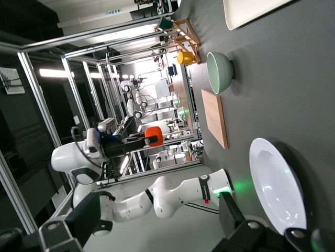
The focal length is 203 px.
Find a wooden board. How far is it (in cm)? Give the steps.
Position in the image: (215, 125)
Opposite edges: (210, 91), (220, 143)
Size in the image = √((220 − 210)² + (143 − 91)²) = 53 px
Physical size ≈ 25.1 cm
Depth = focal length × physical size / size in the image = 203 × 25.1 / 53 = 96.1 cm
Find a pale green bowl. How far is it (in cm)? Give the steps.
Position in the image: (220, 71)
Opposite edges: (217, 52), (223, 91)
Size in the image = √((223 − 217)² + (91 − 52)²) = 39 px
Physical size ≈ 11.6 cm
Depth = focal length × physical size / size in the image = 203 × 11.6 / 39 = 60.4 cm
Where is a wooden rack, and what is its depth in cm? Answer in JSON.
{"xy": [183, 32], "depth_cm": 106.8}
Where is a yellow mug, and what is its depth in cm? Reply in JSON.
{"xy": [184, 57], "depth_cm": 105.8}
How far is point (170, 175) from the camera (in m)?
1.659
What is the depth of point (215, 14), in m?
0.655
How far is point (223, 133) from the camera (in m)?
0.879
